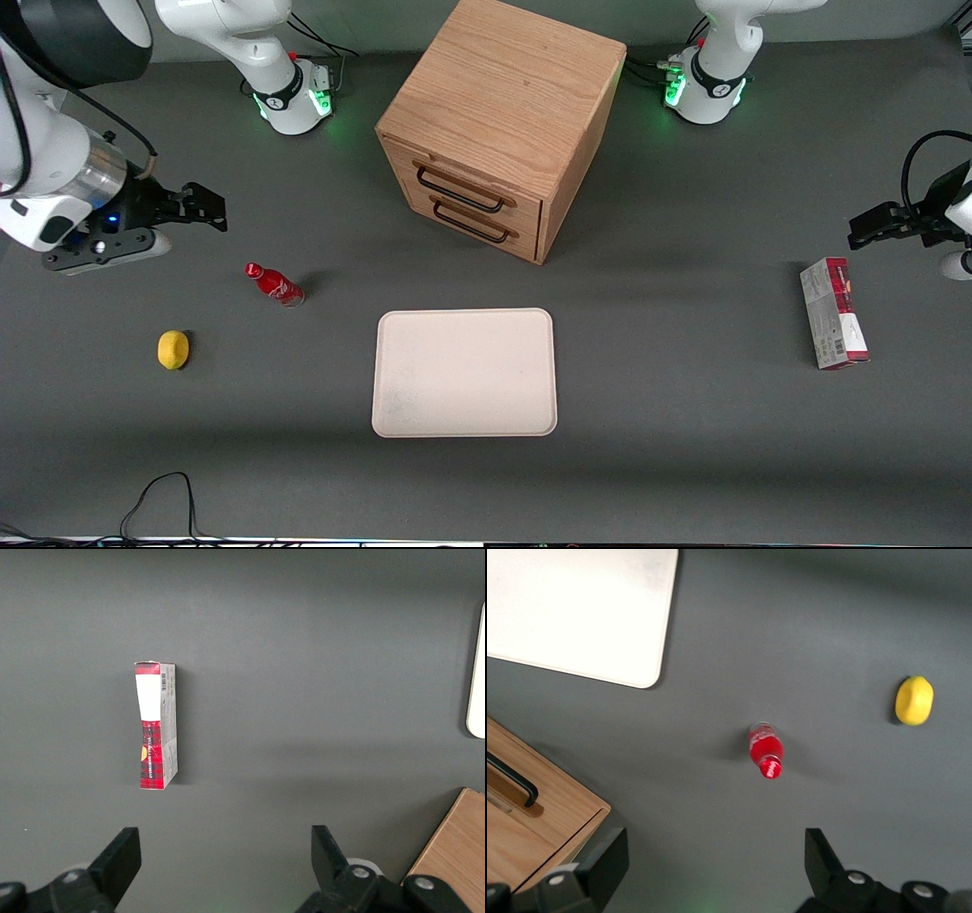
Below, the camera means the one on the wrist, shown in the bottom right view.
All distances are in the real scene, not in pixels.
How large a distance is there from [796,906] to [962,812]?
396mm

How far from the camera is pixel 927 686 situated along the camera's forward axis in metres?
0.506

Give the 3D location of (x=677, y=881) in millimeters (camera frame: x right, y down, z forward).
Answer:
(-114, 330, 659)

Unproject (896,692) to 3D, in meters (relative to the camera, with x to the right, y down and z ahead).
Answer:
(0.308, -0.071, 0.549)

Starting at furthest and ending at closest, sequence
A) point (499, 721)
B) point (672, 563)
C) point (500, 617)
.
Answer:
point (499, 721)
point (500, 617)
point (672, 563)

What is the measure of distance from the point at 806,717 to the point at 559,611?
0.493 meters

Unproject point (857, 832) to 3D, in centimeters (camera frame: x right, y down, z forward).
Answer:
(26.3, 20.9, 61.5)

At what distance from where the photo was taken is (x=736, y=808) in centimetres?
61.4

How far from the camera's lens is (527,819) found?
0.466 m

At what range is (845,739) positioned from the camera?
0.573 meters

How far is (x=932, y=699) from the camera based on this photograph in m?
0.506

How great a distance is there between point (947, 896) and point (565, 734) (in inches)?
25.35

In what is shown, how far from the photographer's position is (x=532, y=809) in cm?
48.5

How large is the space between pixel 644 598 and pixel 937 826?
721 millimetres

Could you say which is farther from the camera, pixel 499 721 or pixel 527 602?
pixel 499 721

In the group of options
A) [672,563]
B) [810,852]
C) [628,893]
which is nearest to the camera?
[810,852]

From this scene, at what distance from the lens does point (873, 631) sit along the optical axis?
52.8cm

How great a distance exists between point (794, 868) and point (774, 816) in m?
0.132

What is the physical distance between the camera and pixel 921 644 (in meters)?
0.530

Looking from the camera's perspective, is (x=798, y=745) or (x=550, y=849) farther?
(x=798, y=745)

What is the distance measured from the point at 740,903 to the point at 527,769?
1.696 feet

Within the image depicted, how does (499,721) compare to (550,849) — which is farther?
(499,721)

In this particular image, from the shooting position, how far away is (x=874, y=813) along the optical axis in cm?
60.4
